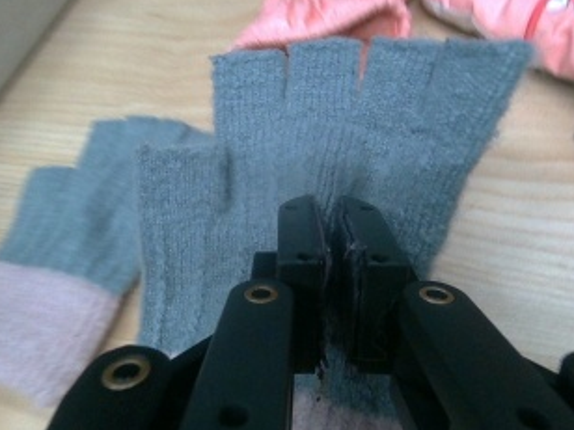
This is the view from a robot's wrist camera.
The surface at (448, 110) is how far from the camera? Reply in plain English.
It's roughly 11.1 centimeters from the lens.
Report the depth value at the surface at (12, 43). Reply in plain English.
About 30.2 centimeters.
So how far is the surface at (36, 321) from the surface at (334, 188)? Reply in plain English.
~15.0 centimeters
